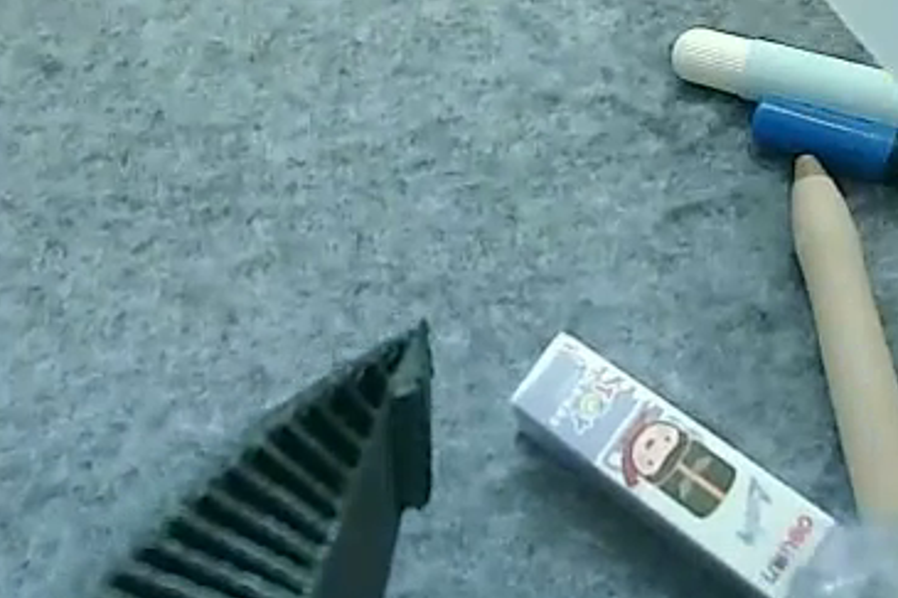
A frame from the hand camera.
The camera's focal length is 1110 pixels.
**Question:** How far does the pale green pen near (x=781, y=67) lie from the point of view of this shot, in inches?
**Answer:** ~8.5 in

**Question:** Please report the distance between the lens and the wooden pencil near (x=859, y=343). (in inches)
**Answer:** ~7.4 in

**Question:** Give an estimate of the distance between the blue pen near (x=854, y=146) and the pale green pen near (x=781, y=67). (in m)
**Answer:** ~0.022 m

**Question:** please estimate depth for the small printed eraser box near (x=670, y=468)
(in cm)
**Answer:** ~17.4 cm

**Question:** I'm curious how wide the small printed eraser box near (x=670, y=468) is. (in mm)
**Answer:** ~17 mm

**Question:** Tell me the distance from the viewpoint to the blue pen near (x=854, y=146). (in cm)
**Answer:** ~20.7 cm

